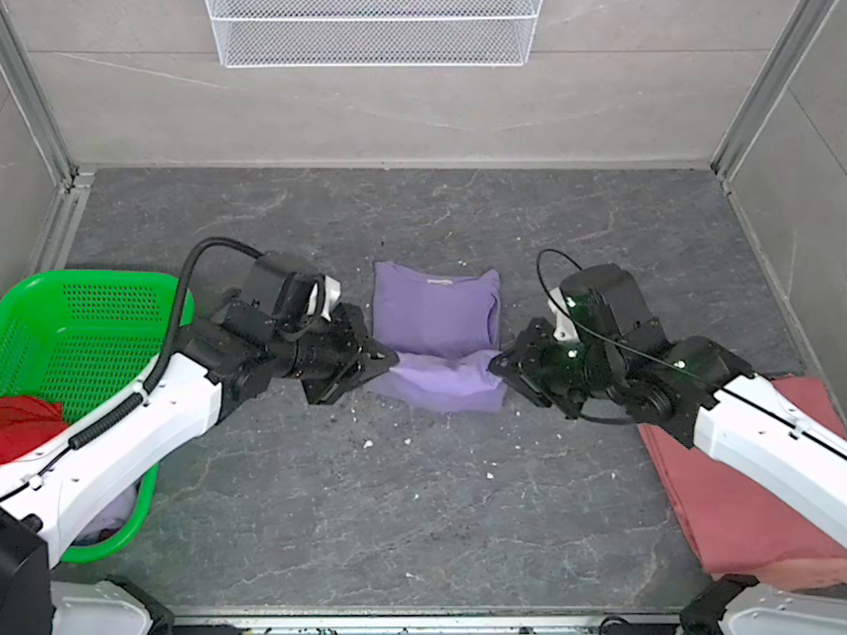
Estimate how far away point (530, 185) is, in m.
1.205
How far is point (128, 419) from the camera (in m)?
0.512
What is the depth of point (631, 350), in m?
0.614
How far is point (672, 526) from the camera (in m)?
0.843
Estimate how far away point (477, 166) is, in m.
1.240
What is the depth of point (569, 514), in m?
0.855
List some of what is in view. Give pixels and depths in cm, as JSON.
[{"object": "white wire mesh shelf", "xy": [496, 5], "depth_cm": 90.3}]
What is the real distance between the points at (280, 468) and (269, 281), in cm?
36.9
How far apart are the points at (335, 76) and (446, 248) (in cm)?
33.0
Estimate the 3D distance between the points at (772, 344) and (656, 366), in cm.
55.9
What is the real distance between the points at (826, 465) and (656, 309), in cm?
57.7
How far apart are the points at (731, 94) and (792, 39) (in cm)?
12.9
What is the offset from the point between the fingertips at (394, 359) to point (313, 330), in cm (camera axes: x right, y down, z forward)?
-8.6, -4.7, -8.7
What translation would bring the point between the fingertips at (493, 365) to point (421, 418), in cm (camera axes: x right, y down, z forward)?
-7.4, 9.6, 12.2
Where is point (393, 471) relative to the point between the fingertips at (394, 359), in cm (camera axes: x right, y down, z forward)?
0.3, 16.2, 9.5
